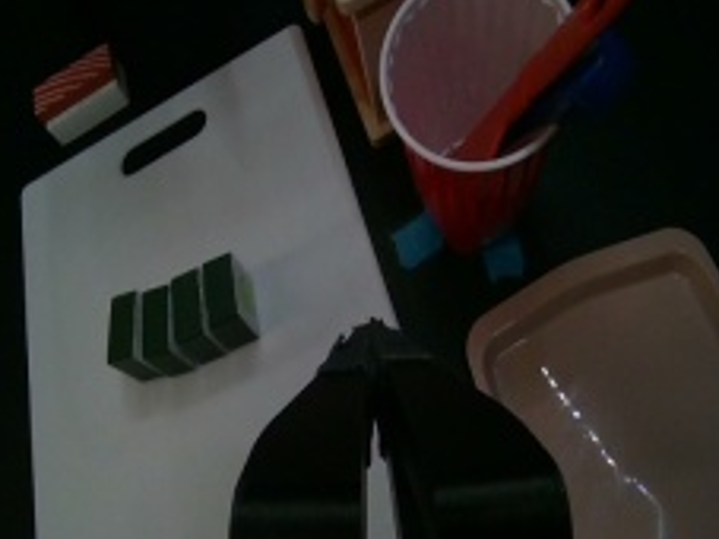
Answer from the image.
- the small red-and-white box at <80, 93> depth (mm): 441
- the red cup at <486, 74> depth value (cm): 31.7
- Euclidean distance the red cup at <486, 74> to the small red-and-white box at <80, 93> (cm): 35.0
